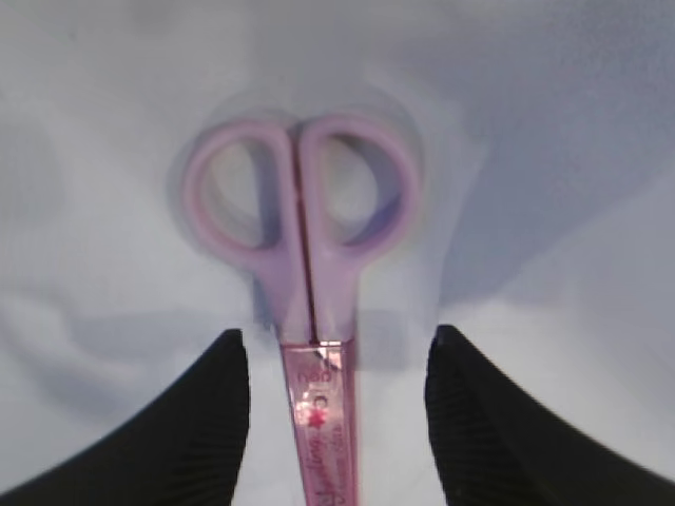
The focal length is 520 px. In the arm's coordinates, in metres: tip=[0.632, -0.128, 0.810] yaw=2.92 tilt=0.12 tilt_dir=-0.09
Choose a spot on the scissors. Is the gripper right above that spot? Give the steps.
Scissors: at (304, 265)
Going straight down, the gripper lands at: (337, 327)
Gap right in the picture ≈ -0.009 m
Gap up in the picture ≈ 0.015 m
Picture right, in the arm's axes = (cos(yaw), sin(yaw)) = (cos(2.92), sin(2.92)) = (-0.976, 0.220)
Picture up, in the arm's axes = (-sin(yaw), cos(yaw)) = (-0.220, -0.976)
Move = gap right · picture right + gap up · picture up = -0.009 · (-0.976, 0.220) + 0.015 · (-0.220, -0.976) = (0.005, -0.017) m
Goal = tip + move = (0.632, -0.128) + (0.005, -0.017) = (0.637, -0.145) m
Distance to move = √(0.005² + (-0.017)²) = 0.018 m
Lined up (within 0.02 m)? 0.018 < 0.02, so yes
